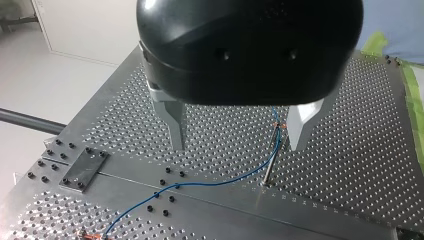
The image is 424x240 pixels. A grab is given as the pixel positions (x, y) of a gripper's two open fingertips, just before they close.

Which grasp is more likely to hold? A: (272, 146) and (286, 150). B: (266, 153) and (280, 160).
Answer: B

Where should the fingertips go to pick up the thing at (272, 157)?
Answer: [[264, 159], [278, 164]]

